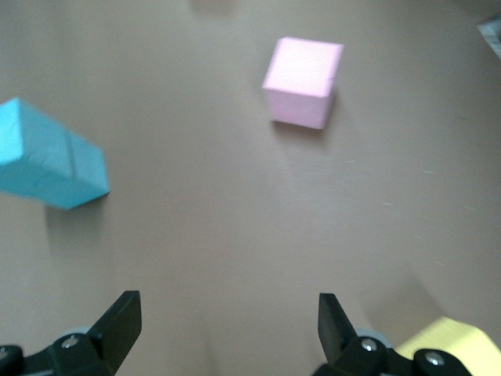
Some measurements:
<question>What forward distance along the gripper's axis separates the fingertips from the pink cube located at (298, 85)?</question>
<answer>14.4 centimetres from the fingertips.</answer>
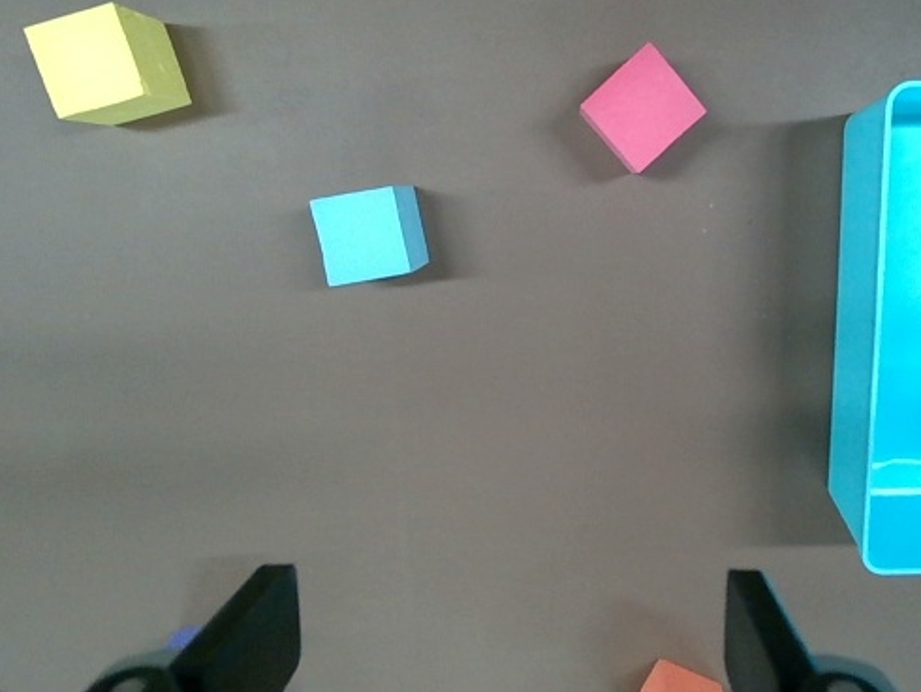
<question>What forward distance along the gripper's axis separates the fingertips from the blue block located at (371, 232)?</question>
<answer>32.8 centimetres from the fingertips.</answer>
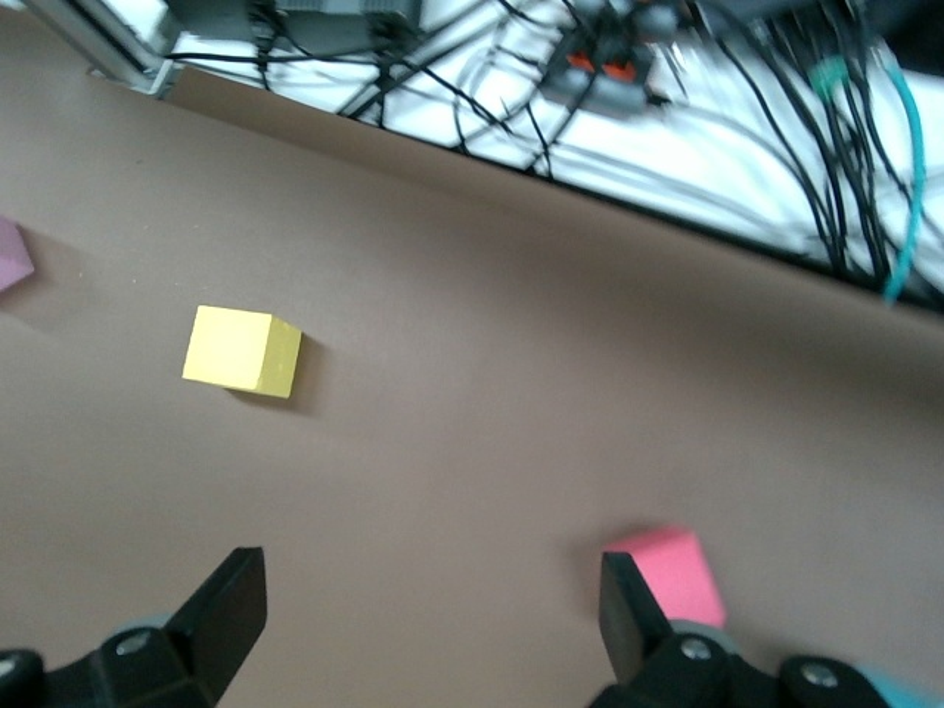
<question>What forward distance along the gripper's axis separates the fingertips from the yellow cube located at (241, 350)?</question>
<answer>28.1 centimetres from the fingertips.</answer>
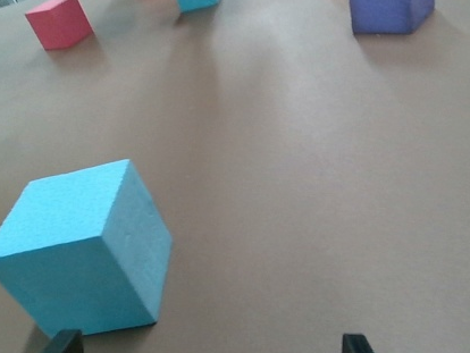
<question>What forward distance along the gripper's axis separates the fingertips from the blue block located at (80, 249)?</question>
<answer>2.8 centimetres from the fingertips.</answer>
